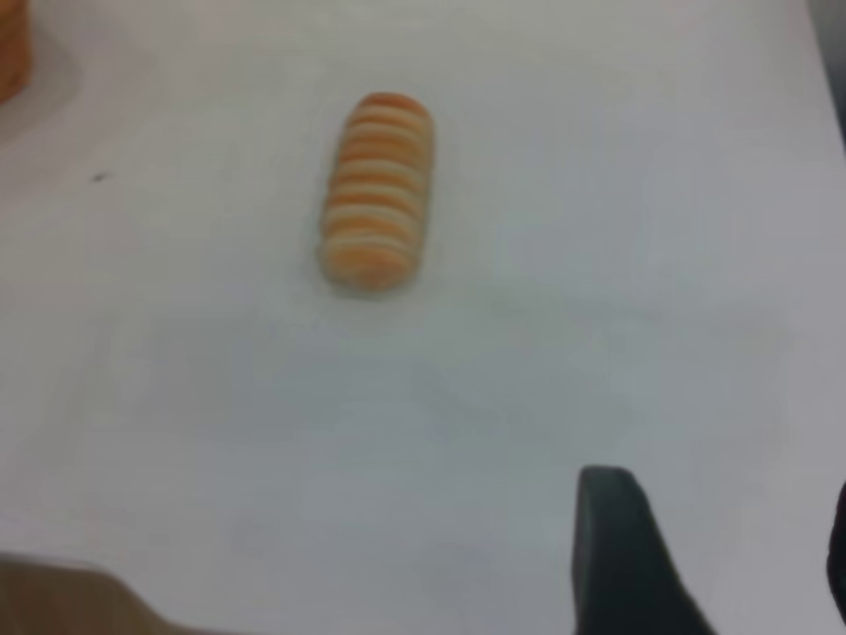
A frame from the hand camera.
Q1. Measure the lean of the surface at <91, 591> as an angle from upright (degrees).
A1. 90

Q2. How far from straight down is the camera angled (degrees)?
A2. 31

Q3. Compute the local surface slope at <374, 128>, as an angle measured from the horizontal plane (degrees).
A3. 10

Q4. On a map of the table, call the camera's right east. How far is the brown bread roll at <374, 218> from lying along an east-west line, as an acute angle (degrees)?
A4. 82

